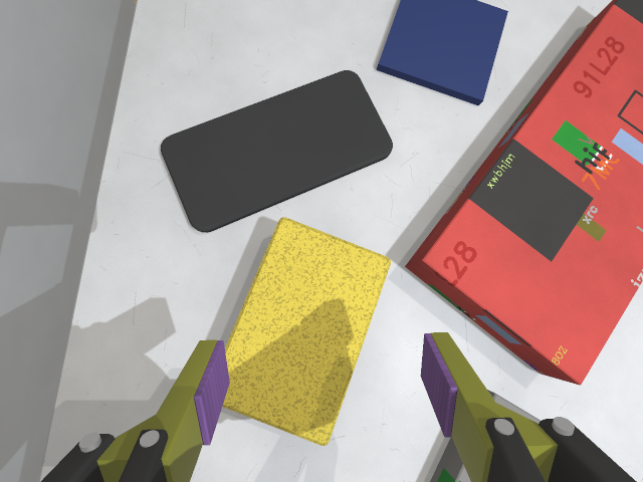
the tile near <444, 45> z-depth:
10.5 in
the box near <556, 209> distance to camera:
8.6 in
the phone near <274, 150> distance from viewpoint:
9.5 in
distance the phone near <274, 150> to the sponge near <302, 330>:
4.8 in
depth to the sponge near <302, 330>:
7.8 in
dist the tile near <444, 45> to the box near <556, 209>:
5.8 in
